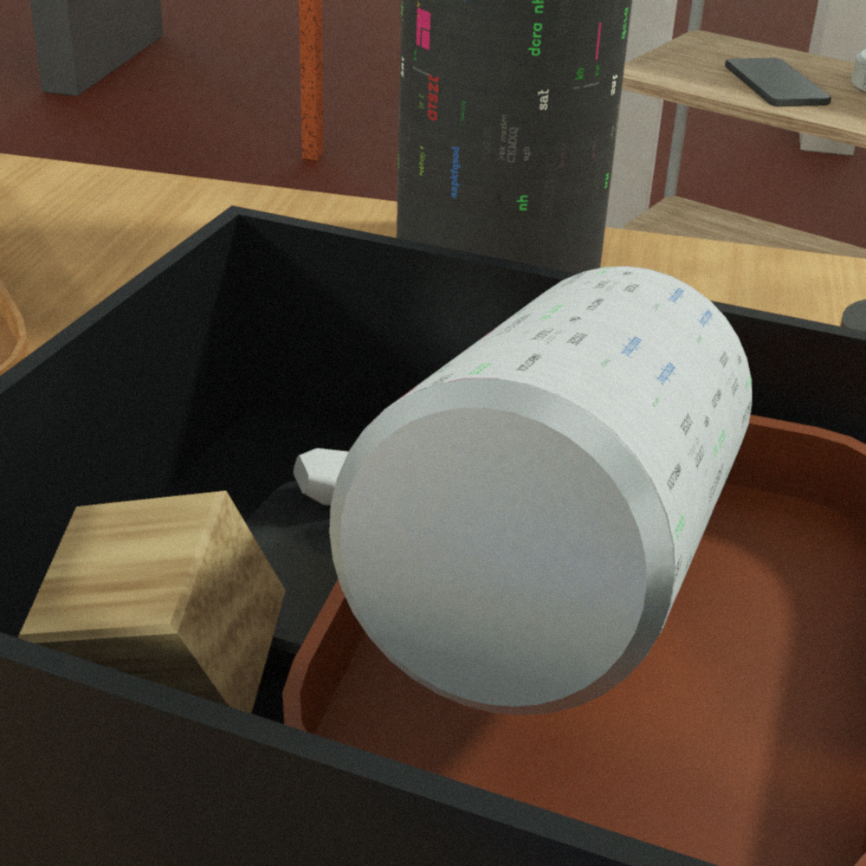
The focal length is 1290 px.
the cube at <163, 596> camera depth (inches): 11.0
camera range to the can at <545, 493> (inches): 8.8
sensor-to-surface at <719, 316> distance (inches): 12.6
